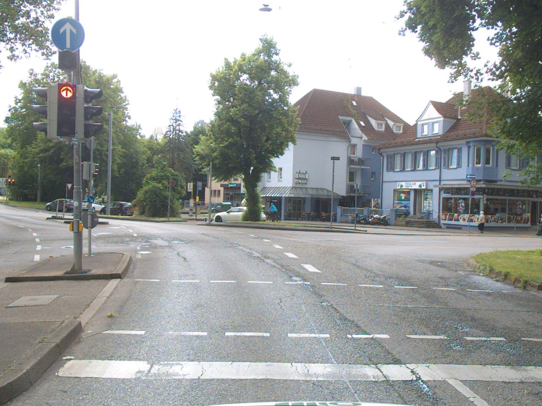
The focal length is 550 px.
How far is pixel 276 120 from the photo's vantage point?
34097 mm

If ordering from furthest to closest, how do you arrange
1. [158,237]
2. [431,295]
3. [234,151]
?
[234,151] → [158,237] → [431,295]

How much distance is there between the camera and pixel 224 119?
35.3 m

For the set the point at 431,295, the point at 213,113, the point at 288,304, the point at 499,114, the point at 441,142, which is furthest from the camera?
the point at 441,142

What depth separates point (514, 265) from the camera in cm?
1402

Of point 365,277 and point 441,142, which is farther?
point 441,142

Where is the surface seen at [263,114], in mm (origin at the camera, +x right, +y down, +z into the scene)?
(-533, -5676, 36601)

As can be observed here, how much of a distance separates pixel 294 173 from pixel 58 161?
33.7m

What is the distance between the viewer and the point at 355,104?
213 ft

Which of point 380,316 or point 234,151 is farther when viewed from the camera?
point 234,151

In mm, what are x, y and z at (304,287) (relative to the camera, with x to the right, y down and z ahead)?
(592, 1429, 9695)

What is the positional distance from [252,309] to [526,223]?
4302 cm

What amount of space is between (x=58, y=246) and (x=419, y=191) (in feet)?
127

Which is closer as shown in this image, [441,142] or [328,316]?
[328,316]

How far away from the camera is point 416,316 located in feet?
24.4

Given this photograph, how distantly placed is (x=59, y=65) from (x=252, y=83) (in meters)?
27.0

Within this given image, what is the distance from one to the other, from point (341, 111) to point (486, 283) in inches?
2060

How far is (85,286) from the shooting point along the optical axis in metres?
9.34

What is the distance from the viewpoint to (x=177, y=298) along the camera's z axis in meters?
8.43

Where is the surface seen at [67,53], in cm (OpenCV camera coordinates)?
(-348, -245, 949)

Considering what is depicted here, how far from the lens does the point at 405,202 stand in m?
51.6

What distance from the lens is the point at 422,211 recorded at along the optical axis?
4917 cm

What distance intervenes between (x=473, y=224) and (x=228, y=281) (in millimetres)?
37552
